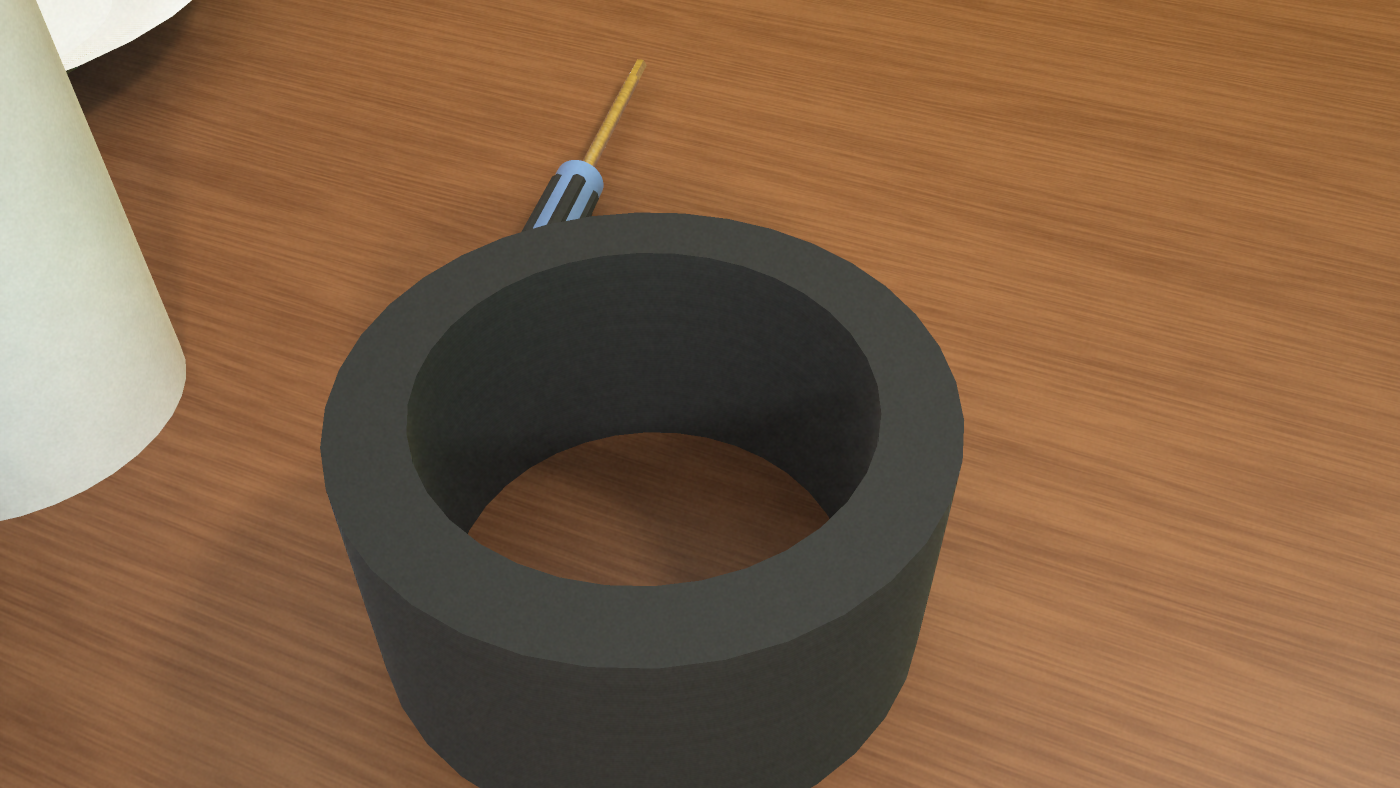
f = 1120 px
* **closer: point (519, 234) or point (570, 608):** point (570, 608)
* **measured depth of point (72, 170) (centimetres):** 20.5
* **point (1295, 629) distance from lens (centimetres):** 20.7
